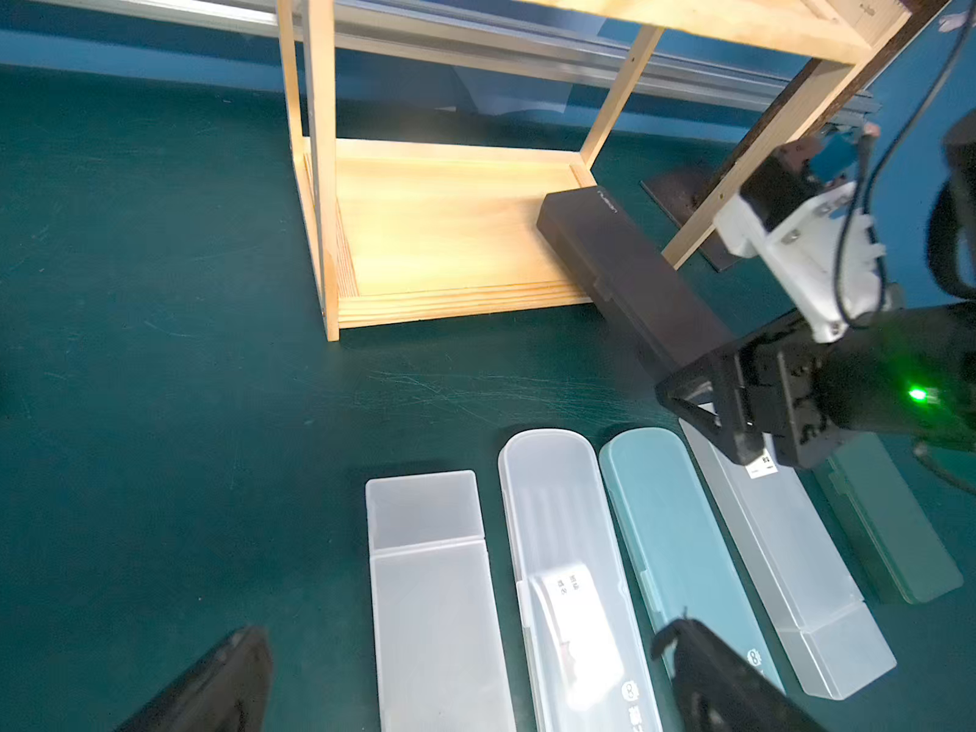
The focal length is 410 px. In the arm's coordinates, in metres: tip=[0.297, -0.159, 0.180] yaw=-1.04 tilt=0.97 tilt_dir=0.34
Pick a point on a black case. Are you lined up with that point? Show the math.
Black case: pixel (622, 266)
Going straight down, the gripper lands at: (398, 618)
Error right in the picture ≈ 0.154 m
Error up in the picture ≈ 0.231 m
Picture right, in the arm's axes = (cos(yaw), sin(yaw)) = (cos(-1.04), sin(-1.04)) = (0.506, -0.862)
Picture up, in the arm's axes = (-sin(yaw), cos(yaw)) = (0.862, 0.506)
Move = error right × picture right + error up × picture up = 0.154 × (0.506, -0.862) + 0.231 × (0.862, 0.506) = (0.277, -0.016) m
Goal = tip + move = (0.297, -0.159) + (0.277, -0.016) = (0.574, -0.175) m
Length of the move = √(0.277² + (-0.016)²) = 0.277 m
Lined up (within 0.02 m)? 0.277 ≥ 0.02, so no
